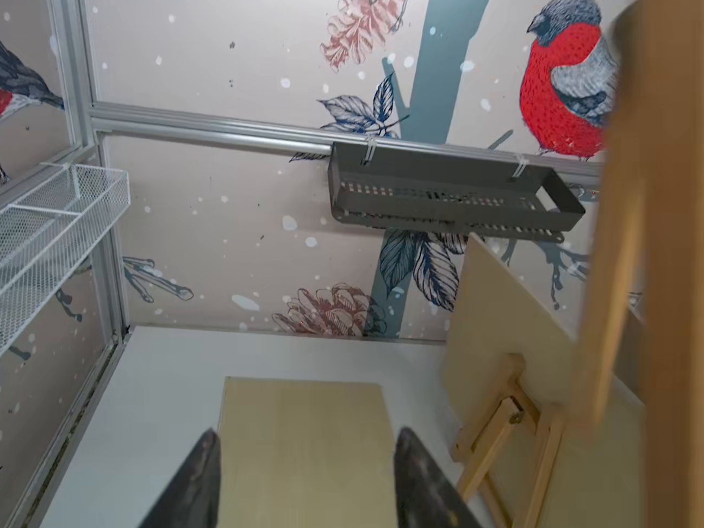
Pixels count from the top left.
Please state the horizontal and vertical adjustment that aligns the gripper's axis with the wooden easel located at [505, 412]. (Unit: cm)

In the gripper's frame, pointing the fingers straight at the wooden easel located at [505, 412] calls for a shift of 23.8 cm to the right and 28.3 cm down.

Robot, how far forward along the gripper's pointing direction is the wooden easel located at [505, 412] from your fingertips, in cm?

The wooden easel located at [505, 412] is 23.7 cm ahead.

